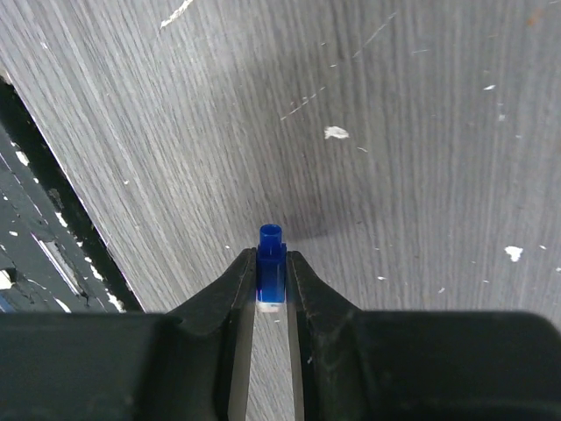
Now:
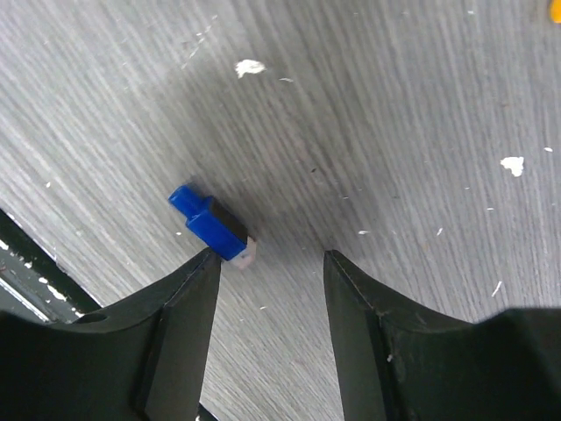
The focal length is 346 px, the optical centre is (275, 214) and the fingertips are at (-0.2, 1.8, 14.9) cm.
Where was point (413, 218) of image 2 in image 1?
[424, 276]
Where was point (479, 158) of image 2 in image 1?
[490, 242]
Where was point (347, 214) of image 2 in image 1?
[374, 262]
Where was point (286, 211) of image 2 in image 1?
[325, 249]
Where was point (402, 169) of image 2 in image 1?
[429, 237]
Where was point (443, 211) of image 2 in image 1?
[450, 276]
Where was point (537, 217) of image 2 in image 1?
[519, 295]
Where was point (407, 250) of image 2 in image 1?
[411, 299]
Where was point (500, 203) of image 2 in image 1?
[495, 279]
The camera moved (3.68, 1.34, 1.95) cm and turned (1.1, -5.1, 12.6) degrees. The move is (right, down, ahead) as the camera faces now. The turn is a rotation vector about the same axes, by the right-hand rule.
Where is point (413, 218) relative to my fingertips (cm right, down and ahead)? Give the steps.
In image 1: (424, 276)
Lens distortion: small
Without the rotation = (424, 276) rotated by (-1.1, 5.1, -12.6) degrees = (474, 247)
Parallax in x = 474 - 413 = 61 px
Pixels from centre = 474 - 275 = 199 px
Depth = (focal length * move right - pixels from centre * move ahead) / parallax = (346 * 3.68 - 199 * 1.95) / 61 = (1273.28 - 388.05) / 61 = 885.23 / 61 = 14.5 cm
Right of the camera = (x - centre x) * depth / focal length = (413 - 275) * 14.5 / 346 = 5.8 cm
Down from the camera = (y - centre y) * depth / focal length = (218 - 214) * 14.5 / 346 = 0.2 cm
From the fingertips = (right, down, depth) - fingertips = (5.8, 0.2, 14.5) - (-0.2, 1.8, 14.9) = (6.0, -1.6, -0.4) cm
Between the fingers? no
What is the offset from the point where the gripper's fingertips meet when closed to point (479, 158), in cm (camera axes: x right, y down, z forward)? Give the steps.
In image 1: (490, 242)
Lens distortion: small
Without the rotation = (490, 242) rotated by (-1.1, 5.1, -12.6) degrees = (537, 196)
Parallax in x = 537 - 479 = 58 px
Pixels from centre = 537 - 275 = 262 px
Depth = (focal length * move right - pixels from centre * move ahead) / parallax = (346 * 3.68 - 262 * 1.95) / 58 = (1273.28 - 510.9) / 58 = 762.38 / 58 = 13.1 cm
Right of the camera = (x - centre x) * depth / focal length = (479 - 275) * 13.1 / 346 = 7.7 cm
Down from the camera = (y - centre y) * depth / focal length = (158 - 214) * 13.1 / 346 = -2.1 cm
From the fingertips = (right, down, depth) - fingertips = (7.7, -2.1, 13.1) - (-0.2, 1.8, 14.9) = (7.9, -3.9, -1.8) cm
Between the fingers? no
